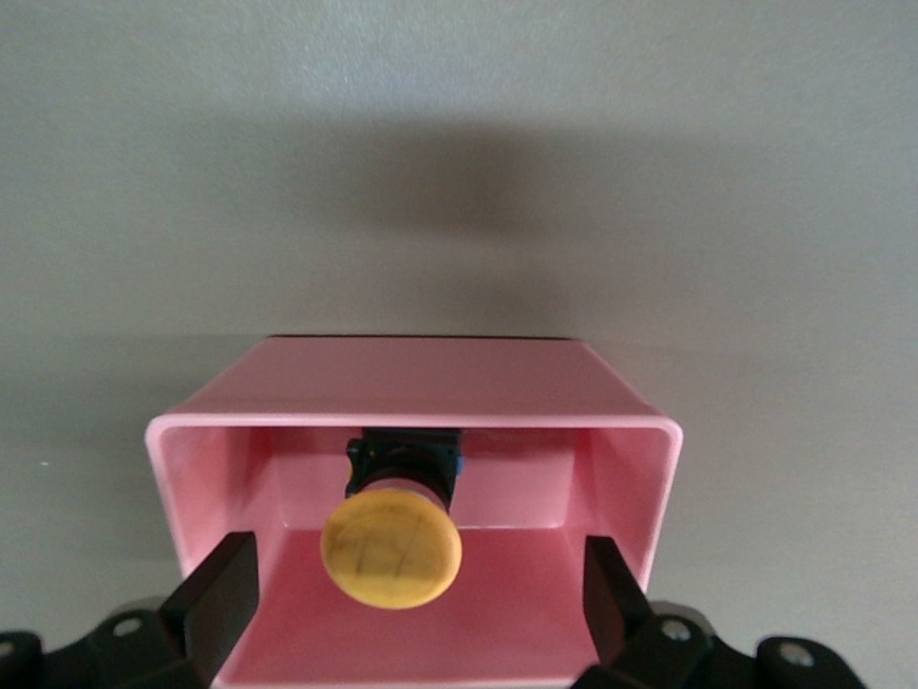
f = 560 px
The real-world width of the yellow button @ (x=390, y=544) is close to 3.7 cm.
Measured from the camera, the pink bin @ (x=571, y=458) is 23.4 cm away.
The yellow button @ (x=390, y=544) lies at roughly 14.7 cm from the camera.
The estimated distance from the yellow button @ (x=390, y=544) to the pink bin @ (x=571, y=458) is 10.9 cm.
